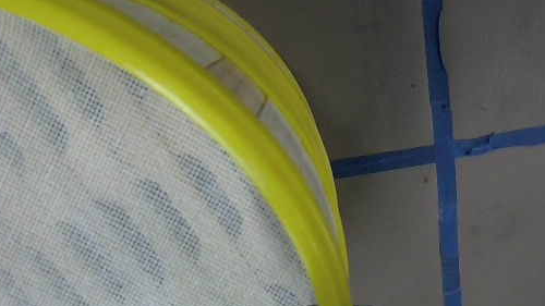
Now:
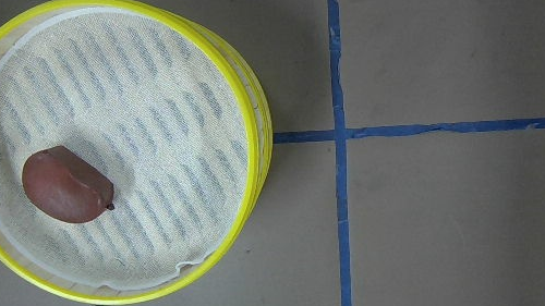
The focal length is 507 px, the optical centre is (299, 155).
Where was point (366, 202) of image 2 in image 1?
[492, 257]
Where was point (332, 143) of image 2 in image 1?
[432, 167]
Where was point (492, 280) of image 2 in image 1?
out of view
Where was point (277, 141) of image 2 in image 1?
[336, 174]
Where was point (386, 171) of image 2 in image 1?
[526, 205]
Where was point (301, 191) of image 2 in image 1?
[380, 253]
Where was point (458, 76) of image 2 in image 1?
out of view
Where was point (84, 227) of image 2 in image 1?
out of view
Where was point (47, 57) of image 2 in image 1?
out of view
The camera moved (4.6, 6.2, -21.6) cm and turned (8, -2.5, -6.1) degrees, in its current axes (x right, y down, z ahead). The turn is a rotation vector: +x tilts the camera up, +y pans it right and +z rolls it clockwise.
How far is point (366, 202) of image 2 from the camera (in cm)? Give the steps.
Same point in image 1: (492, 257)
Lens distortion: small
With the camera's turn undone = (492, 257) rotated by (-8, 2.5, 6.1) degrees = (510, 359)
Parallax in y = 359 - 202 = 157 px
Pixels from centre = 359 - 155 = 204 px
Depth = (focal length × move down - pixels from centre × move ahead) / parallax = (507 × 6.2 - 204 × (-21.6)) / 157 = (3143.4 - (-4406.4)) / 157 = 7549.8 / 157 = 48.1 cm
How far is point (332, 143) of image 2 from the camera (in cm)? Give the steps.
Same point in image 1: (432, 167)
Lens distortion: small
With the camera's turn undone = (432, 167) rotated by (-8, 2.5, 6.1) degrees = (452, 255)
Parallax in x = 452 - 332 = 120 px
Pixels from centre = 452 - 299 = 153 px
Depth = (focal length × move right - pixels from centre × move ahead) / parallax = (507 × 4.6 - 153 × (-21.6)) / 120 = (2332.2 - (-3304.8)) / 120 = 5637 / 120 = 47.0 cm
